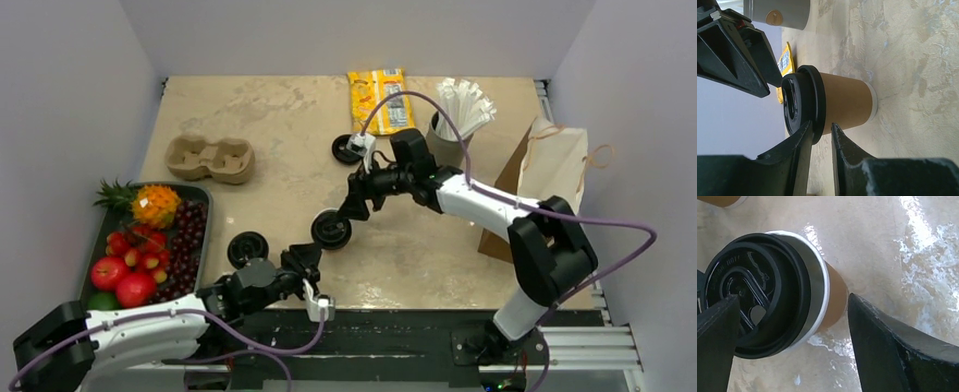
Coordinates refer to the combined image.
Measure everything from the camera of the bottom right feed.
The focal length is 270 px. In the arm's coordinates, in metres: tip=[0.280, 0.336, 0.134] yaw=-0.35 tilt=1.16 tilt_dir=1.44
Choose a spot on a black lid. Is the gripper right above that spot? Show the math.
Black lid: at (756, 294)
Going straight down, the gripper lands at: (807, 303)
Offset right in the image ≈ -0.032 m
Offset up in the image ≈ 0.006 m
Image right, in the arm's axes = (cos(yaw), sin(yaw)) = (cos(-0.35), sin(-0.35)) = (0.939, -0.343)
Image up, in the arm's axes = (-sin(yaw), cos(yaw)) = (0.343, 0.939)
Move = offset right * image right + offset up * image up = -0.032 * (0.939, -0.343) + 0.006 * (0.343, 0.939) = (-0.028, 0.017) m
New position = tip + move = (0.280, 0.336) + (-0.028, 0.017) = (0.252, 0.353) m
Distance to move = sqrt((-0.028)^2 + 0.017^2) = 0.033 m
Lined up (within 0.02 m)? 0.033 >= 0.02, so no
